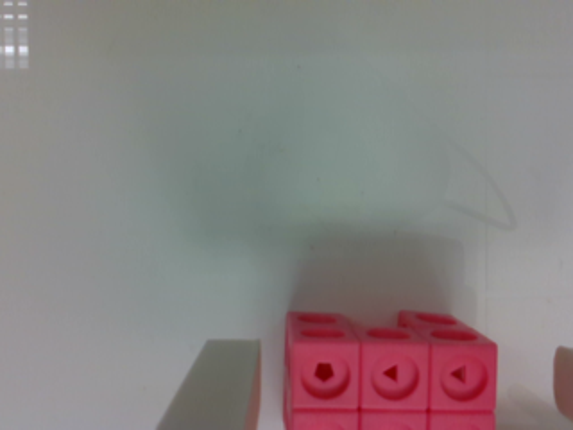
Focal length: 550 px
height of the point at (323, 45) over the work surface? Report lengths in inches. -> 0.0
